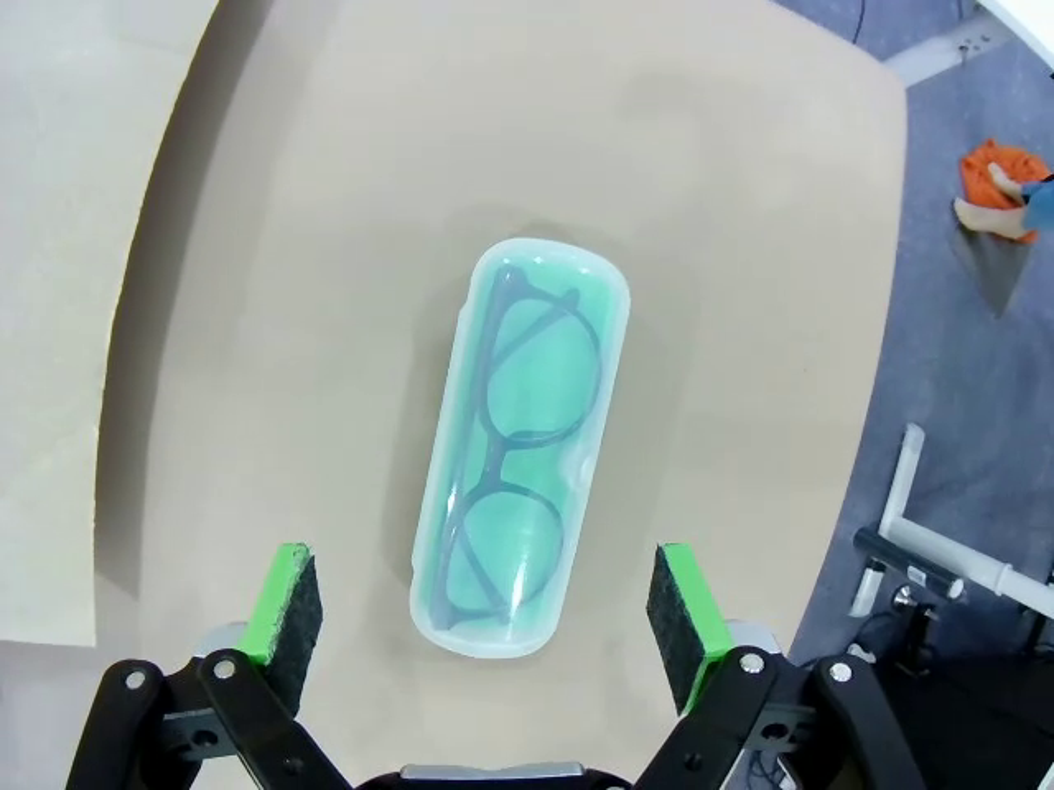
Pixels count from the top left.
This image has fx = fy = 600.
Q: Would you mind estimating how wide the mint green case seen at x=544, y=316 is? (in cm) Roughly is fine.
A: 6
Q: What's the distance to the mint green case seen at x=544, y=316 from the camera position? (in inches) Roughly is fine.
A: 8
